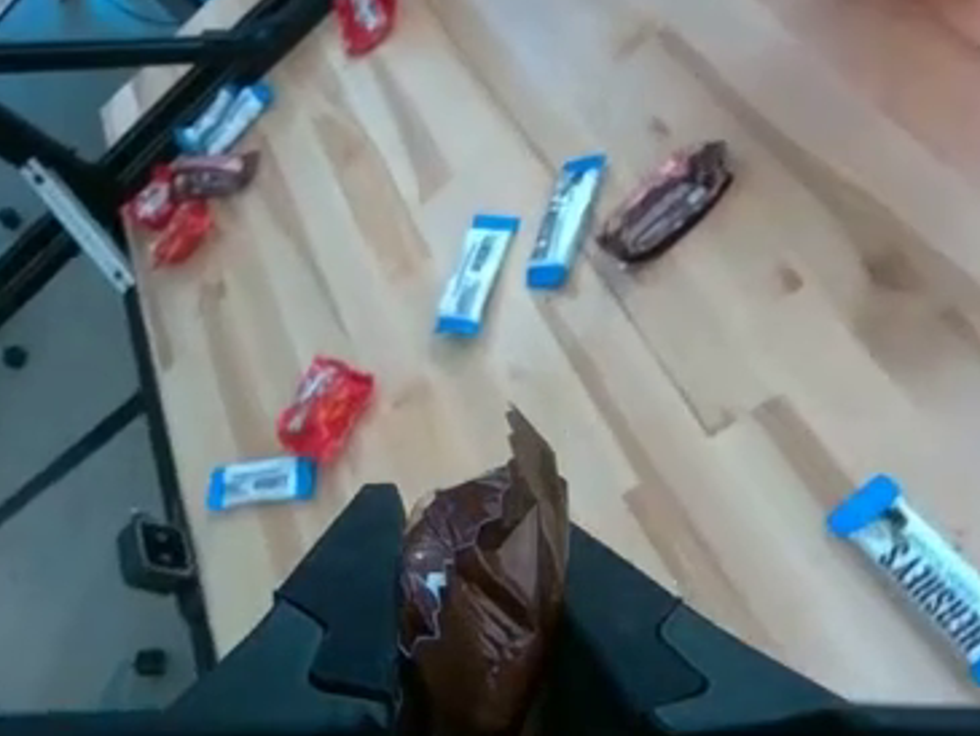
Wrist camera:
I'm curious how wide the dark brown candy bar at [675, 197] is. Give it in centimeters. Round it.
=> 4
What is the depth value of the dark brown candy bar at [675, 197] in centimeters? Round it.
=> 51
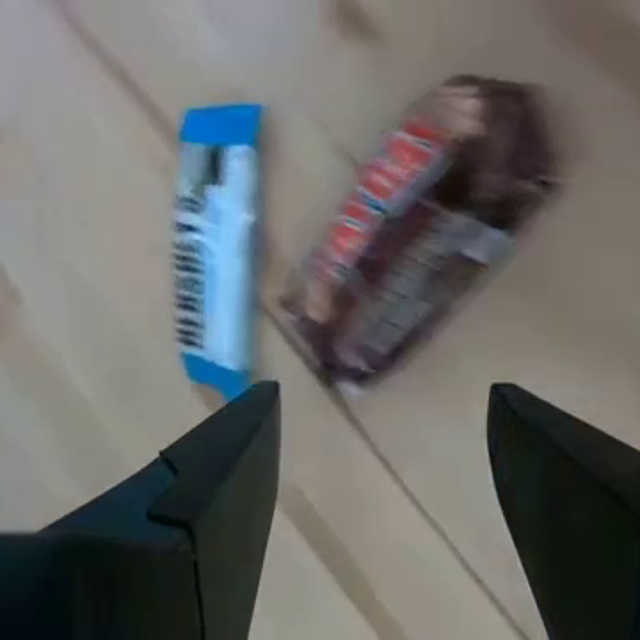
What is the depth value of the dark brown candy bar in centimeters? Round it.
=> 14
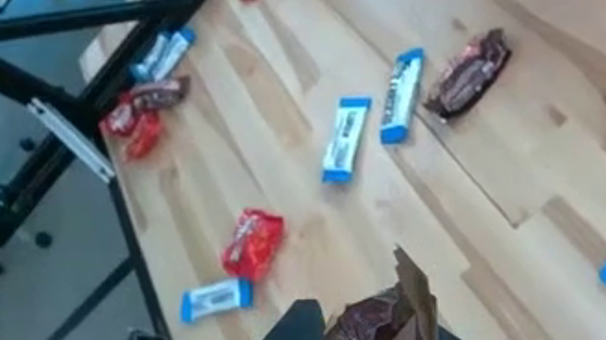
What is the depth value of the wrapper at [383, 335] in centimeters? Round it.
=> 9
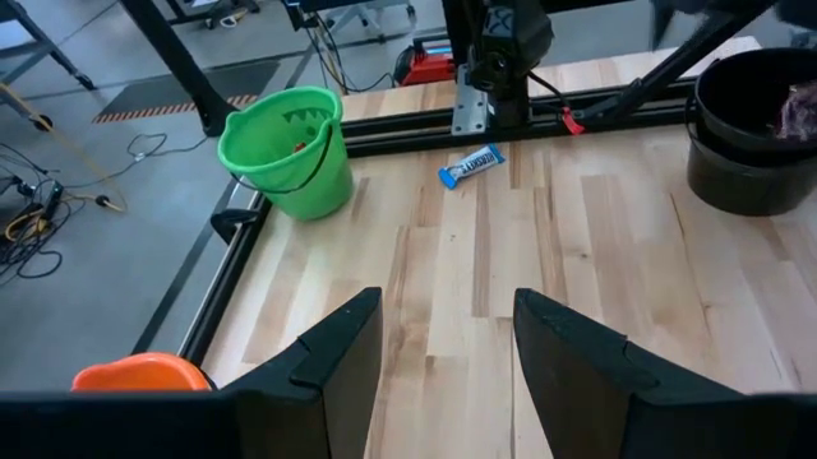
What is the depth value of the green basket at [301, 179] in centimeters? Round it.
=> 51
